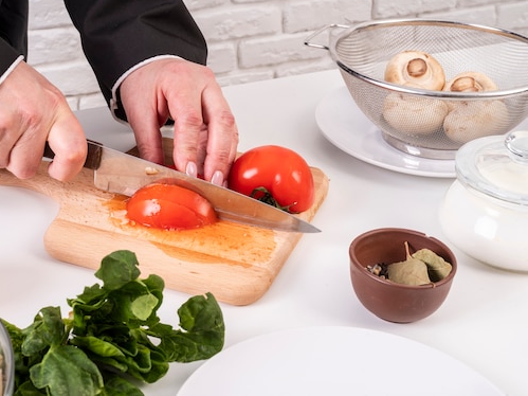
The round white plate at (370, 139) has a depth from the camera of 119.9 cm.
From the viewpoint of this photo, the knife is 105.9 cm away.
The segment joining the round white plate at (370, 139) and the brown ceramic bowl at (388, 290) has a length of 30.5 cm.
